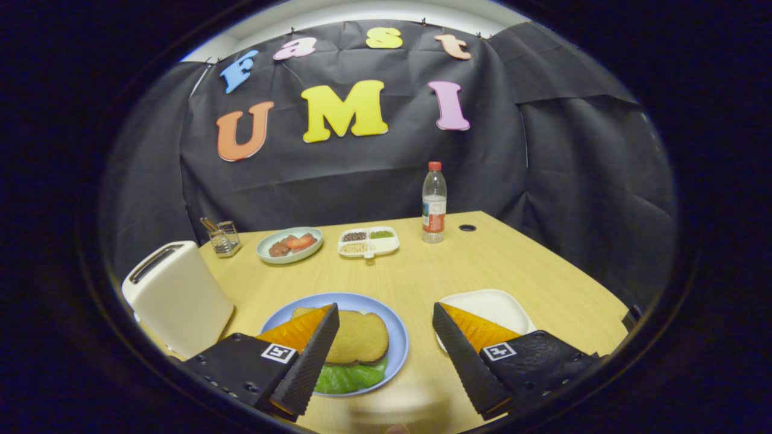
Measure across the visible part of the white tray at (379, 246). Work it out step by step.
True span ≈ 16.5 cm
Opposite edges: (338, 242), (398, 242)
Apparent span = 398 − 338 = 60 px
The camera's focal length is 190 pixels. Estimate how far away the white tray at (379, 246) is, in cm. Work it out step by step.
Distance from the camera = focal length × true span ÷ apparent span = 190 × 16.5 ÷ 60 = 52.2 cm
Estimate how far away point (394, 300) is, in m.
0.32
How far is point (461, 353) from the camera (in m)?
0.08
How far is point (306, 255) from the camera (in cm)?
45.5
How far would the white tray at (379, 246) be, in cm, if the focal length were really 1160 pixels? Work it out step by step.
Distance from the camera = focal length × true span ÷ apparent span = 1160 × 16.5 ÷ 60 = 319.0 cm
